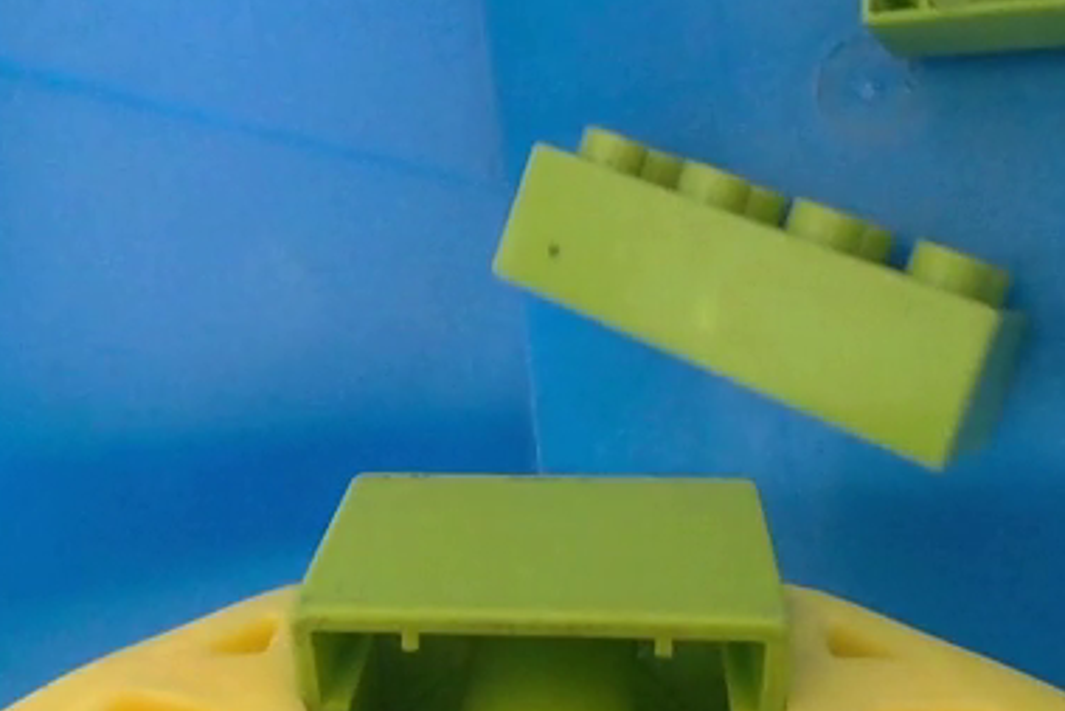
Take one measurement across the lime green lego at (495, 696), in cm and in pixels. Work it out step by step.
Real span ≈ 3.1 cm
Endpoints: (304, 696), (785, 696)
Span in pixels = 785 - 304 = 481 px
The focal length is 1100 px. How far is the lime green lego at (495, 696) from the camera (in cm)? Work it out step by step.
Distance from the camera = focal length * real span / span in pixels = 1100 * 3.1 / 481 = 7.1 cm
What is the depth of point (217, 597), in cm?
11.9
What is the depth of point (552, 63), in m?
0.188
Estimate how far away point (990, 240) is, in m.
0.151
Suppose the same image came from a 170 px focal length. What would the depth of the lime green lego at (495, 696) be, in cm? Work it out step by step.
Distance from the camera = focal length * real span / span in pixels = 170 * 3.1 / 481 = 1.1 cm
